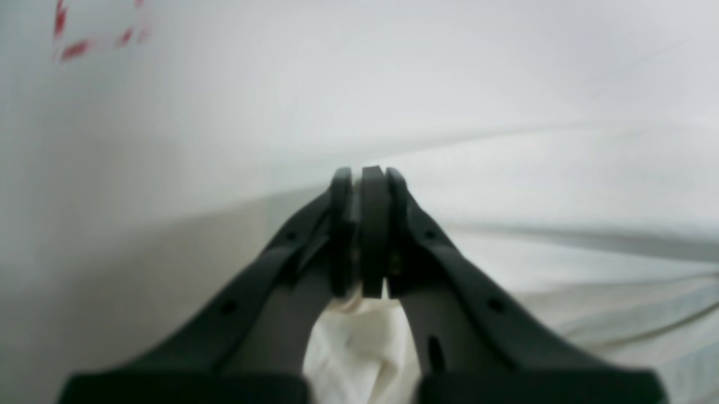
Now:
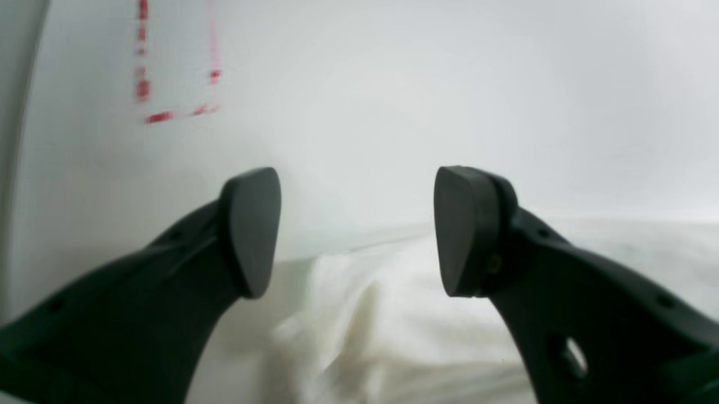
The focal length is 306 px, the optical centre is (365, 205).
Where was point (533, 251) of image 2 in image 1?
on the gripper
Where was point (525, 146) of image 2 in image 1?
[577, 61]
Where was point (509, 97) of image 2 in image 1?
out of view
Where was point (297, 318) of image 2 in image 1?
hidden
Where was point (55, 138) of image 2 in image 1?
out of view
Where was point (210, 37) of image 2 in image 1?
out of view
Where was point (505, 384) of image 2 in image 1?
hidden
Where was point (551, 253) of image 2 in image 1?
on the gripper
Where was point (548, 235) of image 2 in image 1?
on the gripper
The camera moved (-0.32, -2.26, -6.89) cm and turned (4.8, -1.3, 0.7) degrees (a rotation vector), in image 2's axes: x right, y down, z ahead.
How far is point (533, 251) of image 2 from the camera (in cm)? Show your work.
Match in image 1: it moves with the camera, so can't triangulate
Estimated depth ≈ 7.2 cm
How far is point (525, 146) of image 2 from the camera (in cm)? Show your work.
Match in image 1: (577, 61)
Lens distortion: small
Corrected for the turn = (577, 61) rotated by (-4.8, 1.3, -0.7) degrees = (578, 87)
Disparity in y = 87 - 146 = -59 px
Pixels from centre = 87 - 205 = -118 px
Depth = (focal length × move down - pixels from centre × move ahead) / disparity = (306 × (-2.26) - (-118) × (-6.89)) / (-59) = (-691.56 - 813.02) / (-59) = -1504.58 / (-59) = 25.5 cm
